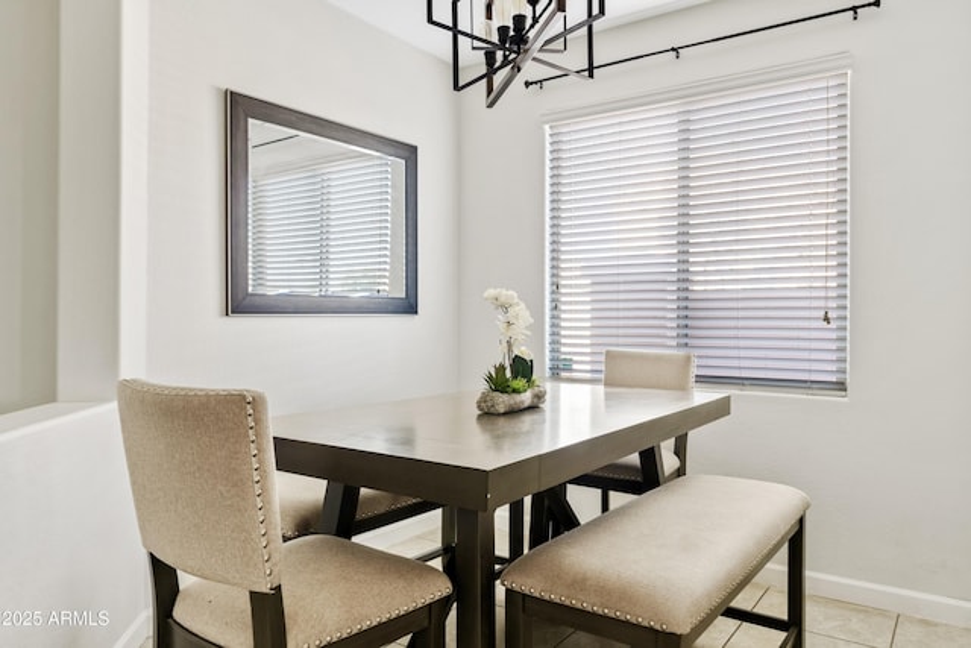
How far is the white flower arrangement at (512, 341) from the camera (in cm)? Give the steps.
Opposite edges: (509, 289), (510, 394)
Real size ≈ 32.7 cm
Size in pixels = sqrt((510 - 509)^2 + (394 - 289)^2) = 105 px
Focal length ≈ 690 px
Depth = focal length * real size / size in pixels = 690 * 32.7 / 105 = 214.9 cm
